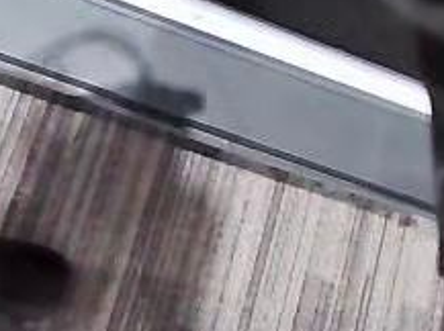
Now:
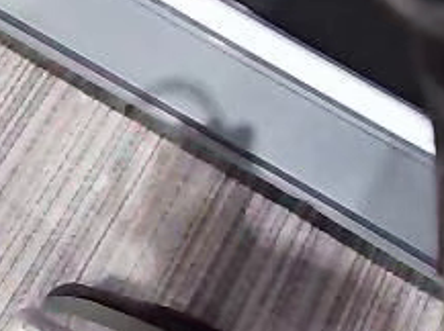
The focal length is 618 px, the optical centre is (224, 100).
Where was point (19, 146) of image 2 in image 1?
out of view
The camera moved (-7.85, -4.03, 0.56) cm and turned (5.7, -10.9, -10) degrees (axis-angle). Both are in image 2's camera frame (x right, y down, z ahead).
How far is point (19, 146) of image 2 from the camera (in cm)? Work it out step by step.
Match in image 1: out of view, so can't triangulate
Depth by eye ≈ 56.3 cm
